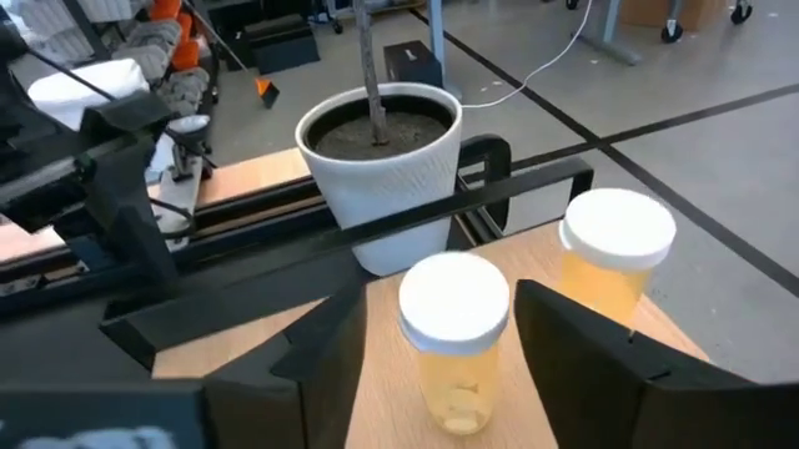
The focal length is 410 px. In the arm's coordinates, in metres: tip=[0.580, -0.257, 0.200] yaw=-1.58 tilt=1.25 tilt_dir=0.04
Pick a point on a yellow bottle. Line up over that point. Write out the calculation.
Yellow bottle: pixel (455, 337)
Where the gripper would land: (440, 295)
Error right in the image ≈ 0.002 m
Error up in the image ≈ -0.018 m
Image right, in the arm's axes = (cos(yaw), sin(yaw)) = (cos(-1.58), sin(-1.58)) = (-0.009, -1.000)
Image up, in the arm's axes = (-sin(yaw), cos(yaw)) = (1.000, -0.009)
Move = error right × image right + error up × image up = 0.002 × (-0.009, -1.000) + (-0.018) × (1.000, -0.009) = (-0.018, -0.002) m
Goal = tip + move = (0.580, -0.257) + (-0.018, -0.002) = (0.562, -0.259) m
Length of the move = √((-0.018)² + (-0.002)²) = 0.018 m
Lined up already (within 0.02 m)? 0.018 < 0.02, so yes
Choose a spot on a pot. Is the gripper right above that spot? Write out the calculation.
Pot: pixel (382, 162)
Where the gripper would land: (440, 295)
Error right in the image ≈ -0.032 m
Error up in the image ≈ 0.166 m
Image right, in the arm's axes = (cos(yaw), sin(yaw)) = (cos(-1.58), sin(-1.58)) = (-0.009, -1.000)
Image up, in the arm's axes = (-sin(yaw), cos(yaw)) = (1.000, -0.009)
Move = error right × image right + error up × image up = -0.032 × (-0.009, -1.000) + 0.166 × (1.000, -0.009) = (0.166, 0.031) m
Goal = tip + move = (0.580, -0.257) + (0.166, 0.031) = (0.746, -0.226) m
Length of the move = √(0.166² + 0.031²) = 0.169 m
Lined up (within 0.02 m)? 0.169 ≥ 0.02, so no
